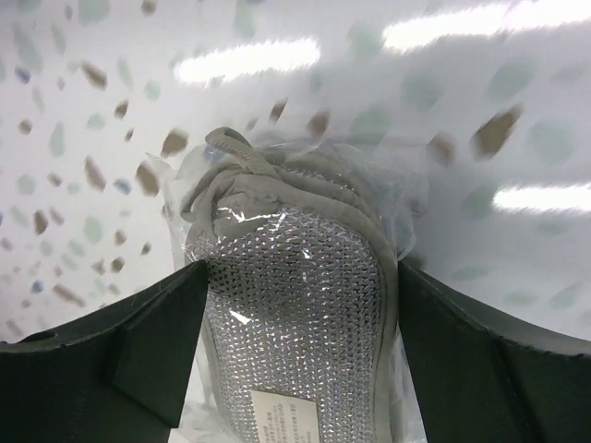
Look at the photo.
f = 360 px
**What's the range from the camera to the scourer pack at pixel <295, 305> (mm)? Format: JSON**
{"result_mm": 136}

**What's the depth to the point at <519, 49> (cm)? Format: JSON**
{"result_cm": 12.8}

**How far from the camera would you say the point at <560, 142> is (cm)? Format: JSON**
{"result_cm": 13.5}

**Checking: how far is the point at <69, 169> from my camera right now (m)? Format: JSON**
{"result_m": 0.225}

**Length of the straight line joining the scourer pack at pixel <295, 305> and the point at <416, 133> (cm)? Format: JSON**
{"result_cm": 8.6}

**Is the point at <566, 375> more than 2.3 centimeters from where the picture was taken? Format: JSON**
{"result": true}

